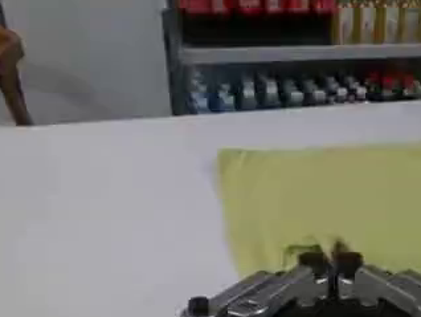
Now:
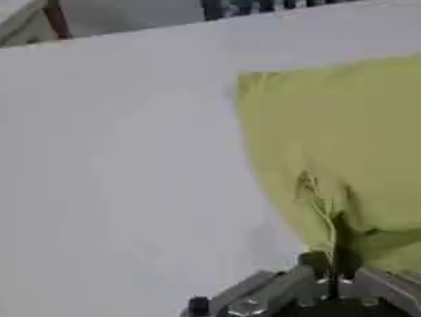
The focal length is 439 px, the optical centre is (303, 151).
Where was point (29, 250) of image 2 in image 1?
out of view
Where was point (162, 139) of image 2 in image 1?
[100, 285]
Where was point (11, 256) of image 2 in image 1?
out of view
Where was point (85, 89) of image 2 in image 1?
[14, 198]
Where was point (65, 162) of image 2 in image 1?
out of view
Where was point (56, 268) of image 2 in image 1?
out of view
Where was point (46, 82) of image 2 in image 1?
out of view
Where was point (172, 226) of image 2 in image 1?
out of view
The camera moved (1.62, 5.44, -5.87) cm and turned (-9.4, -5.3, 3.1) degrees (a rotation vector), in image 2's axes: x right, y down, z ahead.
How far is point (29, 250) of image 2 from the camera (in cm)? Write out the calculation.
In image 1: out of view, so can't triangulate
Estimated depth: about 26.3 cm
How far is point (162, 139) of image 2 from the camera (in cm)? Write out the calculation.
In image 1: (100, 285)
Lens distortion: small
Corrected for the turn = (100, 285) rotated by (9.4, 5.3, -3.1) degrees = (159, 215)
Disparity in y = 215 - 139 = 76 px
Pixels from centre = 215 - 151 = 64 px
Depth = (focal length * move down - pixels from centre * move ahead) / disparity = (439 * 5.44 - 64 * (-5.87)) / 76 = (2388.16 - (-375.68)) / 76 = 2763.84 / 76 = 36.4 cm
